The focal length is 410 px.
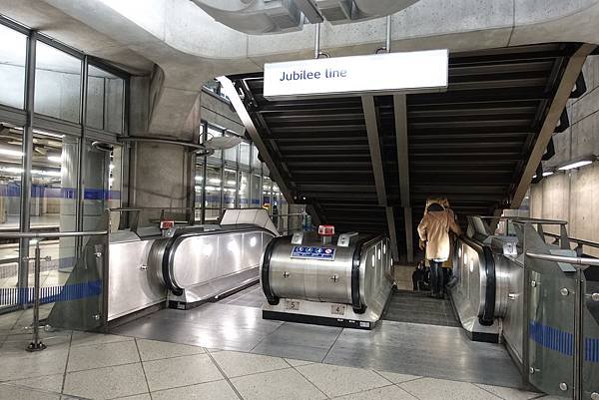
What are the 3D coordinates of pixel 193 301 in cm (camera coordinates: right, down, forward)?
(-160, 154, 619)

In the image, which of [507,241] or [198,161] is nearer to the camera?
[507,241]

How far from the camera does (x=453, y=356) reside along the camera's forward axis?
434 cm

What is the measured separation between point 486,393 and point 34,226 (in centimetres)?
710

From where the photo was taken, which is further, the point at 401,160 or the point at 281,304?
the point at 401,160

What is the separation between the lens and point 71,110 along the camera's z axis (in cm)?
776

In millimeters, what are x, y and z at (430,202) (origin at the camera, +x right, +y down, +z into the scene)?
(2360, 54, 7379)

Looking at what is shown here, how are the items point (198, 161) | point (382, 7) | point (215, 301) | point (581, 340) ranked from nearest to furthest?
point (581, 340), point (382, 7), point (215, 301), point (198, 161)

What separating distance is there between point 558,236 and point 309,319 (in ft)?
10.7

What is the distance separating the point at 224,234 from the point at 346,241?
2.69m

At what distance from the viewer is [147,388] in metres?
3.45

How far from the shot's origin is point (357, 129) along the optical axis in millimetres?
8133

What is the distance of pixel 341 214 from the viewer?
40.5ft

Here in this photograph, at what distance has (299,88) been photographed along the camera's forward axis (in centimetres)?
425

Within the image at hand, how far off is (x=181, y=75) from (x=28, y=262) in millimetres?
3841

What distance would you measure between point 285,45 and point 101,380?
4.65 metres

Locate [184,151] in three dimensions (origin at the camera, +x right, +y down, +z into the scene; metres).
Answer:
(-2.74, -1.16, 9.74)

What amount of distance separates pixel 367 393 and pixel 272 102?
18.9ft

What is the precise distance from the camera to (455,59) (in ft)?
20.7

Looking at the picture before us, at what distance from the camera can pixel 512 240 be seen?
17.2ft

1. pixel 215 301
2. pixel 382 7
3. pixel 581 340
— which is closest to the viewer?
pixel 581 340

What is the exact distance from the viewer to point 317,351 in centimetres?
444
